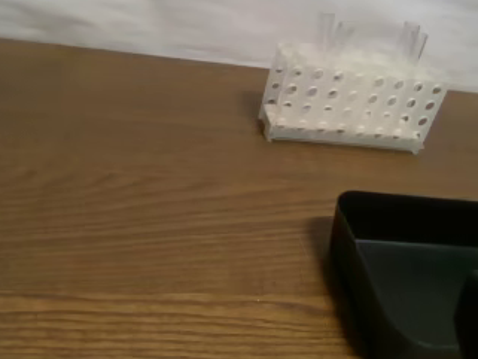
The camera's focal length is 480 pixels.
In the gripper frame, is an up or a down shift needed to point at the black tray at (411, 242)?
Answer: Down.
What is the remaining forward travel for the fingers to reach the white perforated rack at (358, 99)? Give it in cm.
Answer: 38.8 cm.
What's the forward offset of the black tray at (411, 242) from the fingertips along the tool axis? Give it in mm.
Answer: 259 mm.
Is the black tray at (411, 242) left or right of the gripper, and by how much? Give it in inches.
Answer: 5.8 in right.
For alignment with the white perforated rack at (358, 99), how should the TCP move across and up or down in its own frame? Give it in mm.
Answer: 119 mm right / 125 mm down.
